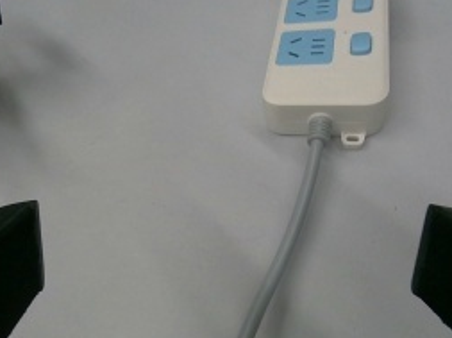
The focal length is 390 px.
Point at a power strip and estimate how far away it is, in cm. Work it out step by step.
Pixel: (327, 68)
Endpoints: (270, 59), (388, 59)
Apparent size = 388 - 270 = 118 px
Physical size ≈ 6.9 cm
Distance = focal length × physical size / apparent size = 390 × 6.9 / 118 = 22.8 cm
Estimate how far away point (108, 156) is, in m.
0.285
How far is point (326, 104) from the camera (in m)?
0.218
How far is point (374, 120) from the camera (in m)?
0.219
